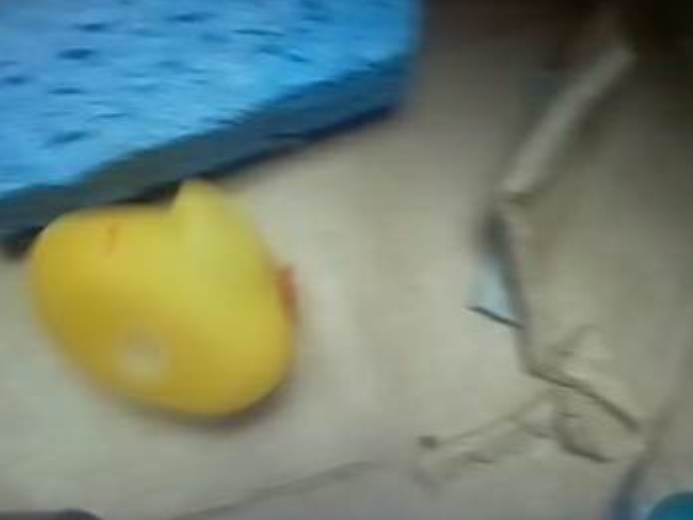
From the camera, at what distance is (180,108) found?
0.289ft

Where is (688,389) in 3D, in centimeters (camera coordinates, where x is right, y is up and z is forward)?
(5.8, -2.1, 10.6)

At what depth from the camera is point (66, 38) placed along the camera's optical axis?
87 millimetres

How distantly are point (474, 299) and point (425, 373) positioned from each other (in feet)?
0.05

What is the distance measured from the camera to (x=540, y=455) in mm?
101

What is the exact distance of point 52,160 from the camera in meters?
0.09

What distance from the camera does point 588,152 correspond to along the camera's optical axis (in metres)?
0.11

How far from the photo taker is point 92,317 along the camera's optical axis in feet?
0.28

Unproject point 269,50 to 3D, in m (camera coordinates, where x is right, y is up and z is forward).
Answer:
(-0.010, 0.028, 0.090)

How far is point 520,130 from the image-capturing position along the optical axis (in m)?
0.11

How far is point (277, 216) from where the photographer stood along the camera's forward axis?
0.340 feet

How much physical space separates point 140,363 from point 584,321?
7.0 centimetres

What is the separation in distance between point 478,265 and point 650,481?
45 mm

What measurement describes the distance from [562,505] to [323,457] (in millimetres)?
39

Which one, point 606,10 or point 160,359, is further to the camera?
point 606,10

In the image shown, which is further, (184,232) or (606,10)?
(606,10)

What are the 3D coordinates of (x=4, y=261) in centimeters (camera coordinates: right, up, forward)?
(-5.0, 0.0, 9.6)

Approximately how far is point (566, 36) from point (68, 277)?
0.302 feet

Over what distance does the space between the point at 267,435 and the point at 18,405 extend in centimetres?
3.5

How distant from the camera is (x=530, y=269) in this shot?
10.7 centimetres
